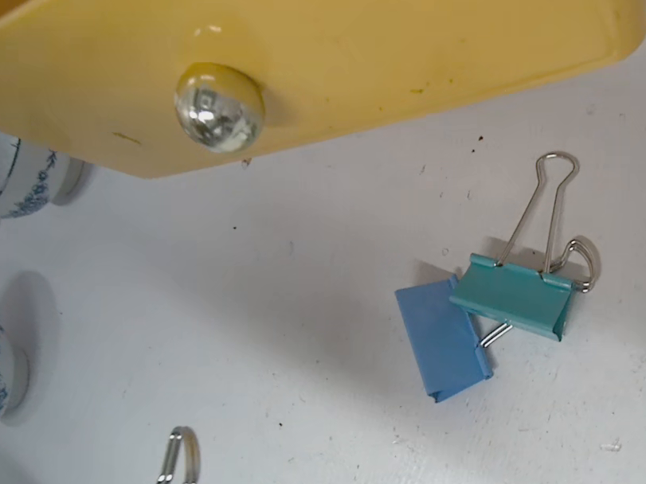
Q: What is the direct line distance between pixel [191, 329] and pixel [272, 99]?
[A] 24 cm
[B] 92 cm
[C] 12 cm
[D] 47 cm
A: A
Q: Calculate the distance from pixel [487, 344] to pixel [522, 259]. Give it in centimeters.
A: 4 cm
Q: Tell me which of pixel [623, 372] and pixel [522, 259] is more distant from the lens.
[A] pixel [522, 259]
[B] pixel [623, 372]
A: A
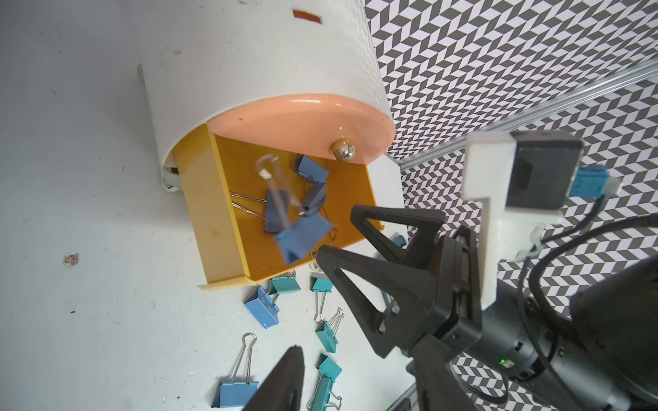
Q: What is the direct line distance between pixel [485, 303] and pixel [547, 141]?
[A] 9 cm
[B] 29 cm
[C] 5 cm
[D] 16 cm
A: A
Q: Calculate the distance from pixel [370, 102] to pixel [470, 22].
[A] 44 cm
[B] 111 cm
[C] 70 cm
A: A
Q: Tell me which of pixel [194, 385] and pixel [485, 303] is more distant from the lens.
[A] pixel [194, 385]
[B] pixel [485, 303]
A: A
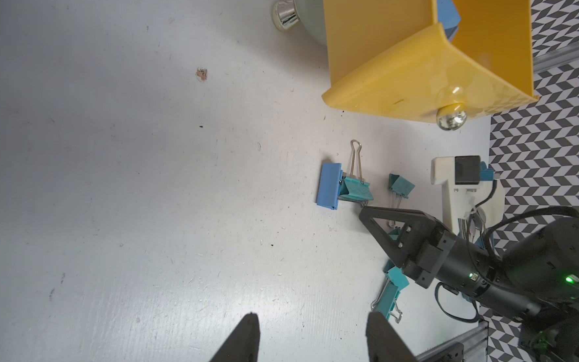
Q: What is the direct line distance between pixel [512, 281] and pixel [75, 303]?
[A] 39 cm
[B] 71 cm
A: A
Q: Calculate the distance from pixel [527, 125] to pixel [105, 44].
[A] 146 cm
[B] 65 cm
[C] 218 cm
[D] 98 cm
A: D
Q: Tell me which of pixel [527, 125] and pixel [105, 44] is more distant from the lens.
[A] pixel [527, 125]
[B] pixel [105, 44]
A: A
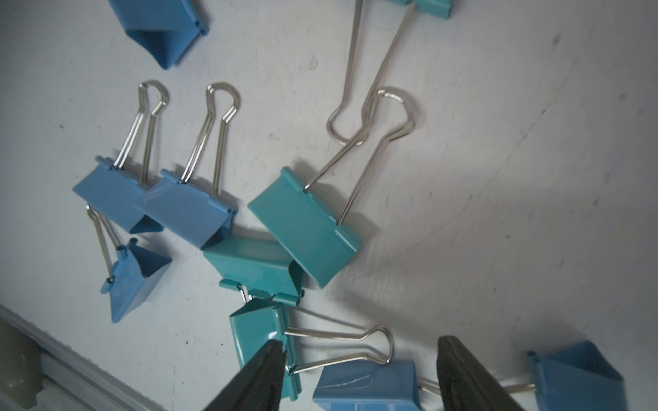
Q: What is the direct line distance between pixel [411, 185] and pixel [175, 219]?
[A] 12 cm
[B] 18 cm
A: A
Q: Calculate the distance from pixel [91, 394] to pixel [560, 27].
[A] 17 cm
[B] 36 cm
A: B
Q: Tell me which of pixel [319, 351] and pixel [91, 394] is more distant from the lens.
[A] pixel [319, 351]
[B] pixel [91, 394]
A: B
